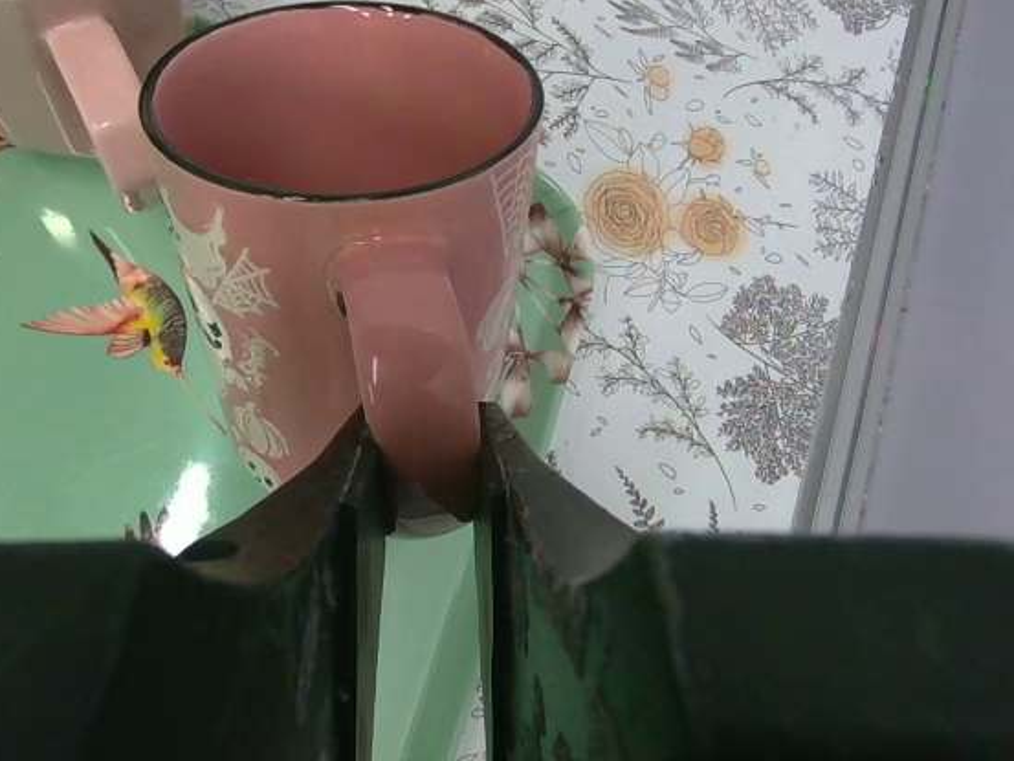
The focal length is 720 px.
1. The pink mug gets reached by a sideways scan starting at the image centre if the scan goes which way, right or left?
Left
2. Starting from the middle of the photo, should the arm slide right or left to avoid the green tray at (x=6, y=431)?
Right
